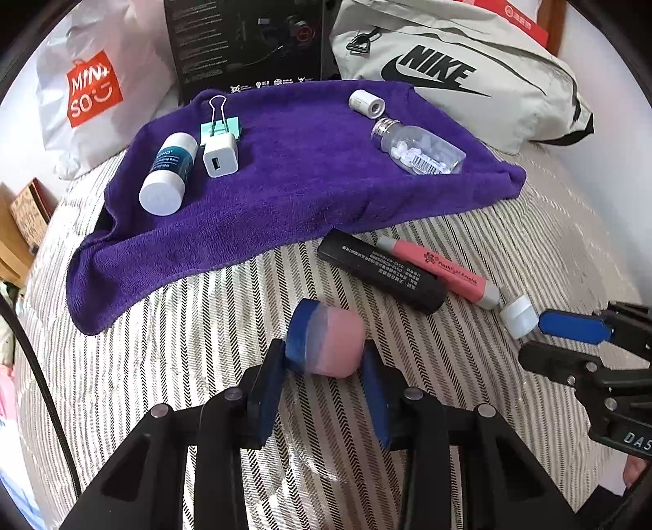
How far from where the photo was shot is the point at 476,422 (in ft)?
0.194

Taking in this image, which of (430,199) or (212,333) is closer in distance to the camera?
(212,333)

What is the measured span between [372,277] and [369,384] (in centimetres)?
6.3

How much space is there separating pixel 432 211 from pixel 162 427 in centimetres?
19.6

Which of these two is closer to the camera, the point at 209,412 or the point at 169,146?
the point at 209,412

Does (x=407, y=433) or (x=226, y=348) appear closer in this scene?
(x=407, y=433)

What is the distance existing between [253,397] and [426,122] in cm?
29.6

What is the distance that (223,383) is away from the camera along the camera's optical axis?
11.7 centimetres

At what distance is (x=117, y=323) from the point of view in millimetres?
127

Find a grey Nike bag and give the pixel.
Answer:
(460,69)

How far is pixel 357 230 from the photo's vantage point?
0.522 ft

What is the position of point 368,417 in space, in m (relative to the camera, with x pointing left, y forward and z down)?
(-0.023, 0.110, 0.066)

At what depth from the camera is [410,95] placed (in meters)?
0.229

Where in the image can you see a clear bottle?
(420,152)

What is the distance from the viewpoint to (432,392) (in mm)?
114

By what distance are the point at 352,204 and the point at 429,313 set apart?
0.077m

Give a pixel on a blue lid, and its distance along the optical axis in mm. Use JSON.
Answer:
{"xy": [301, 337], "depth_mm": 108}

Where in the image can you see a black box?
[244,41]

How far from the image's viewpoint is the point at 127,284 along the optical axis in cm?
13.0

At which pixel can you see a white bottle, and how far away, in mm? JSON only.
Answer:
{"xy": [166, 179], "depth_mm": 141}

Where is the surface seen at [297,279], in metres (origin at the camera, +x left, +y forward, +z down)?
(0.015, 0.146, -0.002)

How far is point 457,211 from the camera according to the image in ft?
0.566

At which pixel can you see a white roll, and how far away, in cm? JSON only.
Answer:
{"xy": [365, 103], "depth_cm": 21.9}
